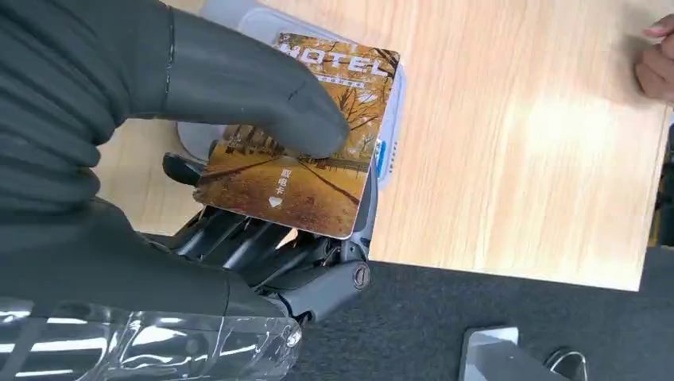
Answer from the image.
### Of the point at (532, 236) and the point at (381, 26), which sits deeper in the scene?
the point at (532, 236)

### What's the as-the-crow-flies distance from the point at (621, 28) to the point at (424, 294)?
about 104 centimeters

### If I'm looking through this camera, how far away is the point at (462, 309)?
about 133 centimeters

